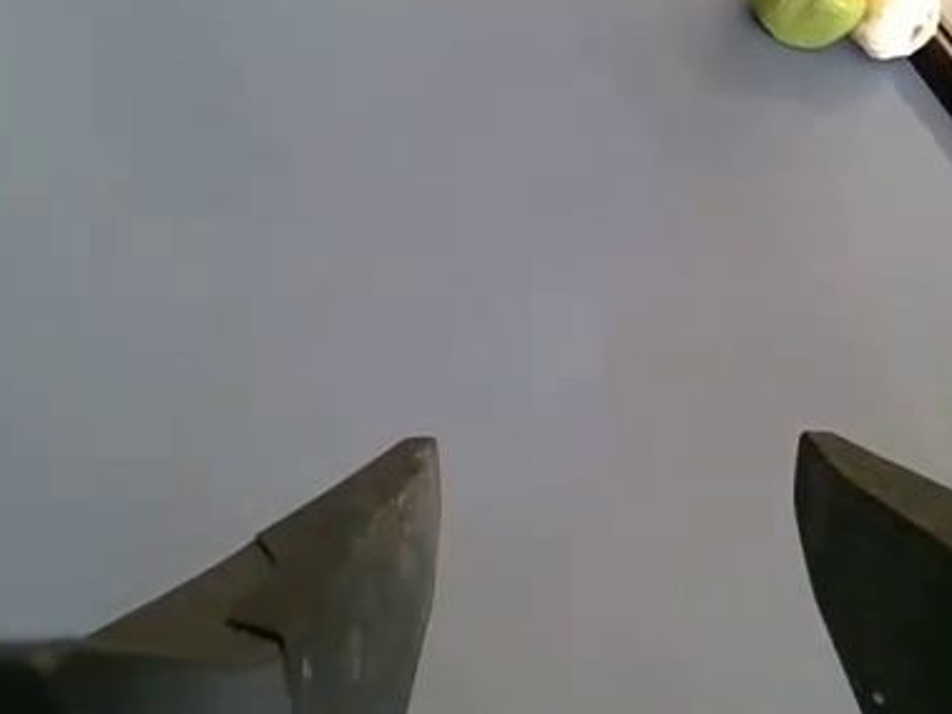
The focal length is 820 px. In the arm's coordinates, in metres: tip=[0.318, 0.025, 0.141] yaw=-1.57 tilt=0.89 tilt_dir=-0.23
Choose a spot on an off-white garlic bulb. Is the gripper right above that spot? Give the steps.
Off-white garlic bulb: at (897, 23)
Spot straight below the gripper: (427, 652)
Gap right in the picture ≈ 0.213 m
Gap up in the picture ≈ 0.303 m
Picture right, in the arm's axes = (cos(yaw), sin(yaw)) = (cos(-1.57), sin(-1.57)) = (0.001, -1.000)
Picture up, in the arm's axes = (-sin(yaw), cos(yaw)) = (1.000, 0.001)
Move = gap right × picture right + gap up × picture up = 0.213 × (0.001, -1.000) + 0.303 × (1.000, 0.001) = (0.303, -0.213) m
New position = tip + move = (0.318, 0.025) + (0.303, -0.213) = (0.621, -0.188) m
Length of the move = √(0.303² + (-0.213)²) = 0.370 m
Lined up (within 0.02 m)? 0.370 ≥ 0.02, so no
